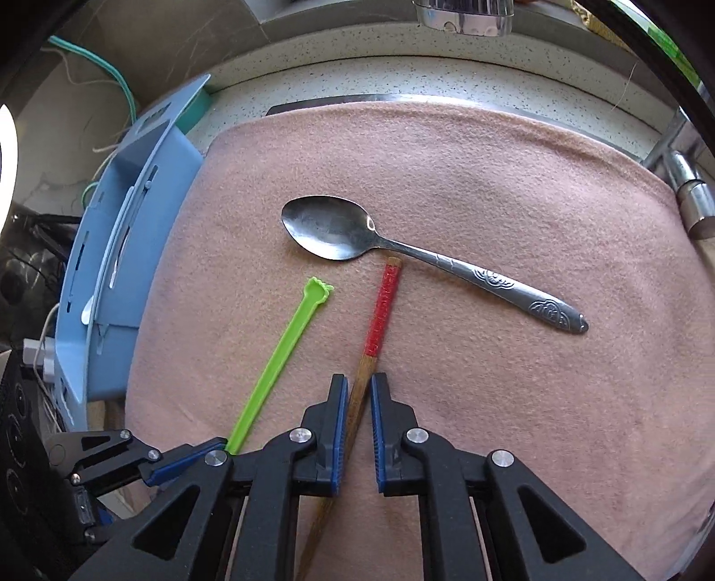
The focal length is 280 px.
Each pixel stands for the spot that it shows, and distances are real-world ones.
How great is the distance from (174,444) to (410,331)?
0.18 m

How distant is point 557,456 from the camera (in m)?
0.09

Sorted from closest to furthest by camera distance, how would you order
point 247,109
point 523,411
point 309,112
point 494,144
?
point 523,411 → point 494,144 → point 309,112 → point 247,109

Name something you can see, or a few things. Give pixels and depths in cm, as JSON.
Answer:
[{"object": "metal spoon", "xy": [331, 228], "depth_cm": 13.7}, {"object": "wooden chopstick", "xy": [382, 309], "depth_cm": 12.7}, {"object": "green spoon", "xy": [286, 344], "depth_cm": 13.8}]

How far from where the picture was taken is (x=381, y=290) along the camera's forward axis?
0.13 metres

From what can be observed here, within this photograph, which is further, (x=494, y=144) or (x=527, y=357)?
(x=494, y=144)

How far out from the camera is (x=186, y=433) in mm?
146

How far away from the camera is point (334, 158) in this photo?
0.15m

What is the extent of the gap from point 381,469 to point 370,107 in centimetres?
20.2

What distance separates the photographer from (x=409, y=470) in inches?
2.70

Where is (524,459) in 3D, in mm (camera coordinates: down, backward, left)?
(68, -97, -76)

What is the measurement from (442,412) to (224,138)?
0.27 metres

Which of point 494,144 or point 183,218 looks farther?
point 183,218

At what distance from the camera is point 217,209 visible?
0.17 metres

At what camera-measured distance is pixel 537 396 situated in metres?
0.10

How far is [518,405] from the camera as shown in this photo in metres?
0.10

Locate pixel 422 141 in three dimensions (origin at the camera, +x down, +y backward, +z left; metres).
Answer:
(-0.102, -0.141, -0.038)

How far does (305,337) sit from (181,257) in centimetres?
12.4
